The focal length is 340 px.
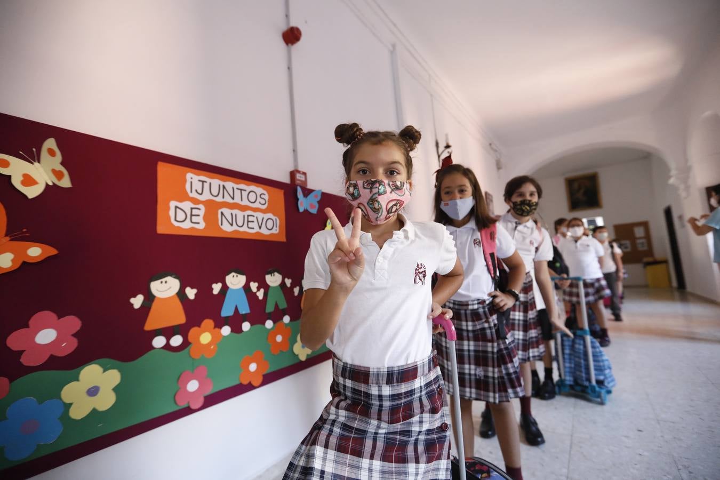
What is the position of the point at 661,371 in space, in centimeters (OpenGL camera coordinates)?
(265, -115, -295)

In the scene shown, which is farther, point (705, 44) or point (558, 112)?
point (558, 112)

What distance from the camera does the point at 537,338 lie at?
2.21m

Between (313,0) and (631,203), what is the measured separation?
1188 cm

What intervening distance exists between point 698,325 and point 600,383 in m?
3.29

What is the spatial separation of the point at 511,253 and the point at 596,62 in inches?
174

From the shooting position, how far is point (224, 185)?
4.70 feet

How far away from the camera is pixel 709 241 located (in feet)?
19.6

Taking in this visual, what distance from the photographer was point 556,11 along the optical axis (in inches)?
133

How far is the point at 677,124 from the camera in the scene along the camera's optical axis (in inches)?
241

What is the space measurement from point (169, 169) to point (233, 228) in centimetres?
33

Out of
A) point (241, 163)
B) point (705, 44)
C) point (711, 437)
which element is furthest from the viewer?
point (705, 44)

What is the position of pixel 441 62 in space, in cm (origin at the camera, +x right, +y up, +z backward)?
(99, 214, -405)

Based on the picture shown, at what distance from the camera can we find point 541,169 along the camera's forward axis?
34.8ft

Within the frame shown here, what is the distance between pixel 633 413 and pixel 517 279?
1.59 meters

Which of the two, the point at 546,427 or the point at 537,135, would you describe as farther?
the point at 537,135

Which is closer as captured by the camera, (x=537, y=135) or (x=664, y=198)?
(x=537, y=135)

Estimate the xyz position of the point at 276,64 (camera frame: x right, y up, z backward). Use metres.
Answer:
(-0.46, 0.96, -1.84)

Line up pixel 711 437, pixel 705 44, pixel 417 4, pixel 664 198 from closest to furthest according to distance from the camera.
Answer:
1. pixel 711 437
2. pixel 417 4
3. pixel 705 44
4. pixel 664 198

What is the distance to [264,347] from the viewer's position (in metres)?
1.54

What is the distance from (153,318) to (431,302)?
941 mm

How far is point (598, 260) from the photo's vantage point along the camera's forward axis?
5.14 metres

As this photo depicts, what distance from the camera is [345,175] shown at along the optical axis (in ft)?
3.80
